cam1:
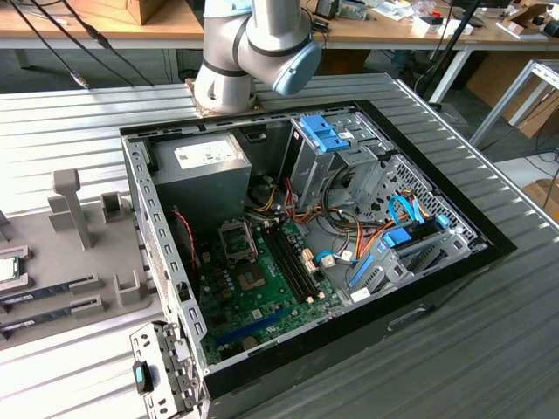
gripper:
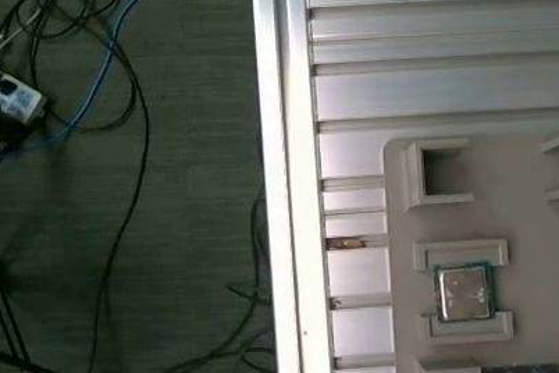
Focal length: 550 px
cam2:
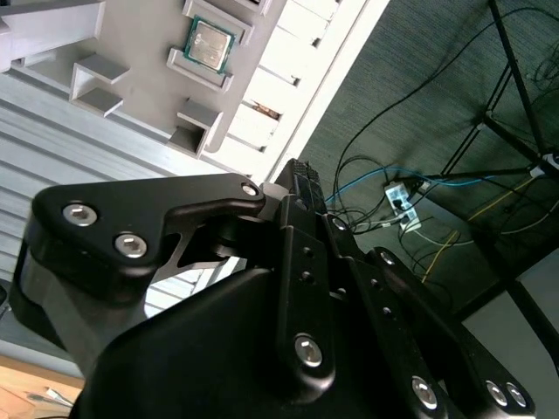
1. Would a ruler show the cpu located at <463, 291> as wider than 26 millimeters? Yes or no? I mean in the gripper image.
yes
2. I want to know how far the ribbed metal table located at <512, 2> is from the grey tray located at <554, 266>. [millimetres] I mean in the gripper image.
185
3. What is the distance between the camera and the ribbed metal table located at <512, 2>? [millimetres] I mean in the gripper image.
384
